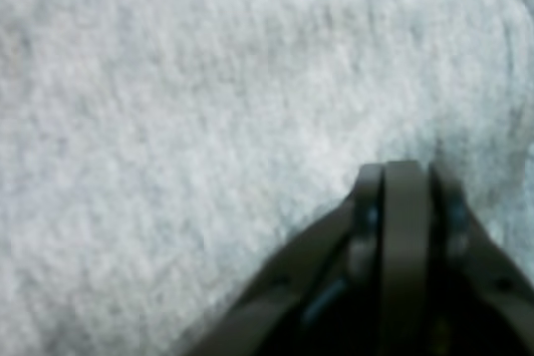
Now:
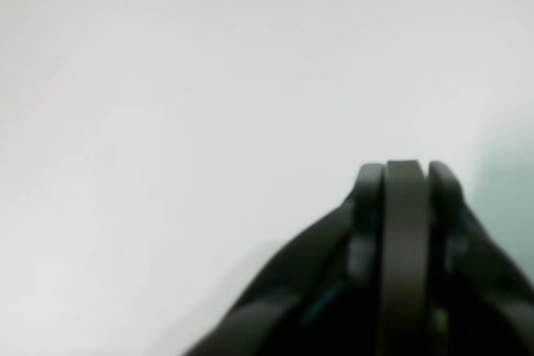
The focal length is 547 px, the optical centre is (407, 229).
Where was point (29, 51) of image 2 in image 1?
out of view
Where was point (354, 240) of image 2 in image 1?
on the gripper
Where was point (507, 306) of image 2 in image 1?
on the gripper
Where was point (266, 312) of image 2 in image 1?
on the gripper
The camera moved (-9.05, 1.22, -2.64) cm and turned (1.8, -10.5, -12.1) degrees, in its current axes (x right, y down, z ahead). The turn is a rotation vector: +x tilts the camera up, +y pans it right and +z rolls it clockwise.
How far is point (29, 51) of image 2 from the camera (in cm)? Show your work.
Same point in image 1: out of view, so can't triangulate
Depth by eye ≈ 17.3 cm
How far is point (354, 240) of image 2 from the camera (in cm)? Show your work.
Same point in image 1: it moves with the camera, so can't triangulate
Depth by eye ≈ 9.5 cm
